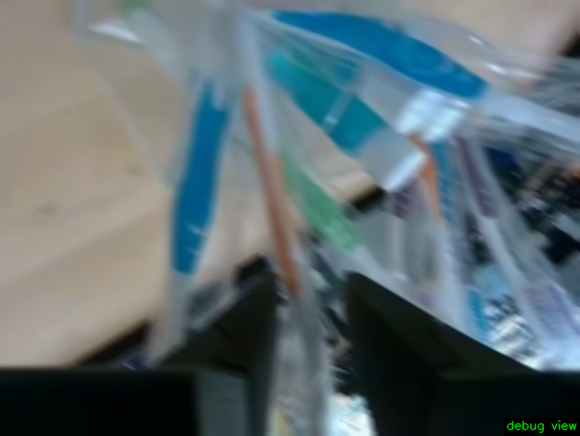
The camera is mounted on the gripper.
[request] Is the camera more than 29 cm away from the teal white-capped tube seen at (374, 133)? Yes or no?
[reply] No.
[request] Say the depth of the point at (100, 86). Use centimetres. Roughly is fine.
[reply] The depth is 16 cm.
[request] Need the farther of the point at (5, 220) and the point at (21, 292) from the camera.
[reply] The farther one is the point at (21, 292).
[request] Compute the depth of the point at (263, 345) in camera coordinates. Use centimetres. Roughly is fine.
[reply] 7 cm, roughly.
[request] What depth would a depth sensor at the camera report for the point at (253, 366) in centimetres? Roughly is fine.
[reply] The camera is 6 cm from the point at (253, 366).
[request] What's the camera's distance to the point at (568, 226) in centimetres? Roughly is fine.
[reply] That's 478 cm.
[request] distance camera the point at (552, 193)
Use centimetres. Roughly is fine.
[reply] Around 253 cm.
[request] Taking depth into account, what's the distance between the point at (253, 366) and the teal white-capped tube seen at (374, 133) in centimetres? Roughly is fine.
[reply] Approximately 11 cm.
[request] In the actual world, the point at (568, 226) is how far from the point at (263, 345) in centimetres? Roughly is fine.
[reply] That's roughly 576 cm.
